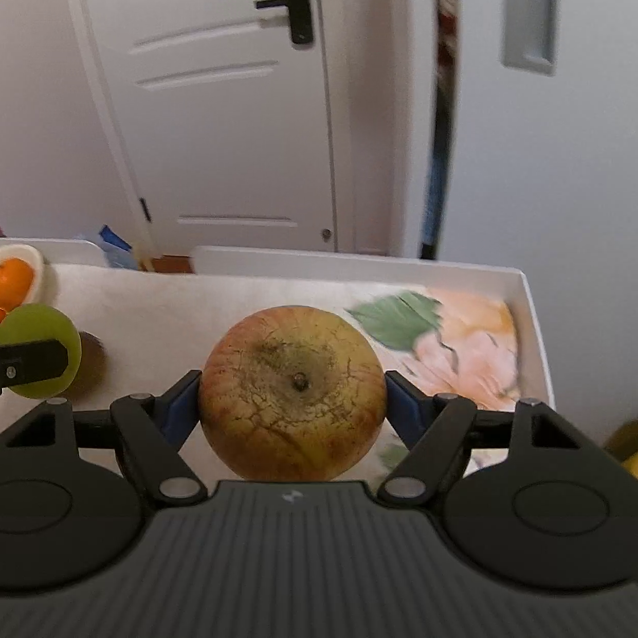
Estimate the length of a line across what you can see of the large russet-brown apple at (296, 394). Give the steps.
Physical span: about 5.9 cm
Endpoints: (199, 394), (386, 394)
Apparent span = 386 - 199 = 187 px
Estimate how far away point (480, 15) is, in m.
0.20
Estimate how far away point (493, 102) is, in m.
0.24
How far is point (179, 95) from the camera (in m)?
1.08
